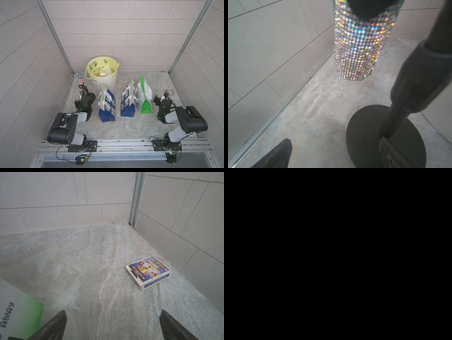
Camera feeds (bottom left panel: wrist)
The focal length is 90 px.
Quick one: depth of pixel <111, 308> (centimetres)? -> approximately 17.0cm
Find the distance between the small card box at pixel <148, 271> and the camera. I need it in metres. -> approximately 0.216m
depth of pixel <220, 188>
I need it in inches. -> approximately 6.8in
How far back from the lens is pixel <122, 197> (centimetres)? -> approximately 44.2cm
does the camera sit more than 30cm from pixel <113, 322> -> no
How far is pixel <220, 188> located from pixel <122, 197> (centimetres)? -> approximately 33.5cm
